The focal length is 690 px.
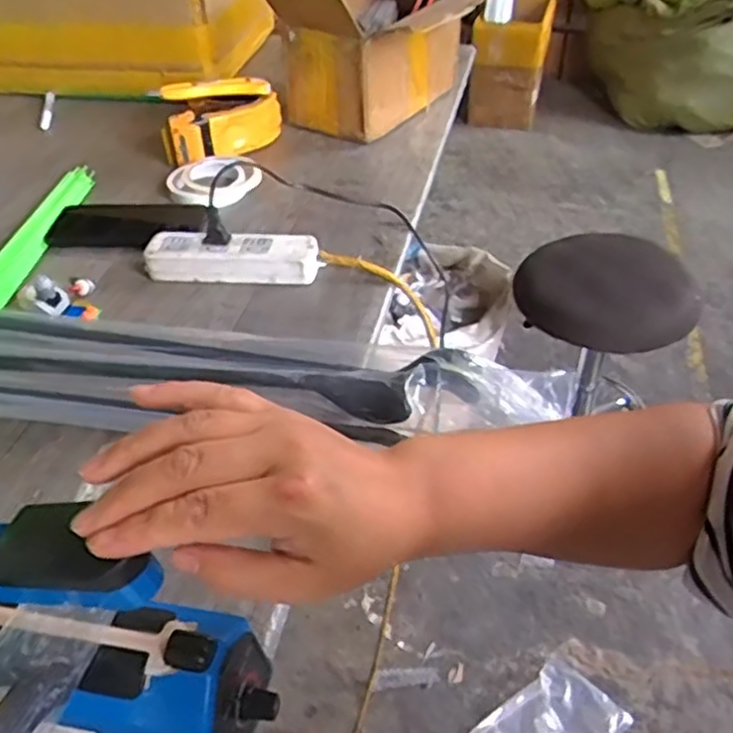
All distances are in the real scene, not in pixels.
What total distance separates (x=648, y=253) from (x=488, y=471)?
87.3 centimetres

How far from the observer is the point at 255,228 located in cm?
81.1

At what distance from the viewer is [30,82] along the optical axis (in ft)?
3.38

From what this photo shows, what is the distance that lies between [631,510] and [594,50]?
1.71 metres

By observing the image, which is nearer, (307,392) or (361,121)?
(307,392)

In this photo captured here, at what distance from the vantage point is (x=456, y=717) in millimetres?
1081

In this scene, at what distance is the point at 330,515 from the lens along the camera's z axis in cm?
27.0

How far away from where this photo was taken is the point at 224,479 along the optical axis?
0.27m

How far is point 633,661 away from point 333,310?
0.84 meters

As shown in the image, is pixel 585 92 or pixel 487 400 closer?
pixel 487 400

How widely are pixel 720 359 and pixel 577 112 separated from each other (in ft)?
2.74

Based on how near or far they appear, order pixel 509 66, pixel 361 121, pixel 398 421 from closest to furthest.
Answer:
pixel 398 421 → pixel 361 121 → pixel 509 66

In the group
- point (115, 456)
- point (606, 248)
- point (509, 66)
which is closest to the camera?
point (115, 456)

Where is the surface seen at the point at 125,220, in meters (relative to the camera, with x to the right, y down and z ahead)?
(-0.271, -0.164, 0.790)

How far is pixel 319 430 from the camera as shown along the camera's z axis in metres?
0.30

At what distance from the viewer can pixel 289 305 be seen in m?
0.67

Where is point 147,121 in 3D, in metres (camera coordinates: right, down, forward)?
(-0.292, -0.327, 0.937)

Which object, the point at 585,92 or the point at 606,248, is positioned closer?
the point at 606,248

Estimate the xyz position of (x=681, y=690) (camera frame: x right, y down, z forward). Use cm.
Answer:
(49.9, 51.4, 106.4)

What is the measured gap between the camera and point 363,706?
1.11 meters

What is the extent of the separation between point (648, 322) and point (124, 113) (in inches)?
31.44

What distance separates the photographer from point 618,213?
69.54 inches

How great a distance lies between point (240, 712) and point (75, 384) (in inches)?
12.00
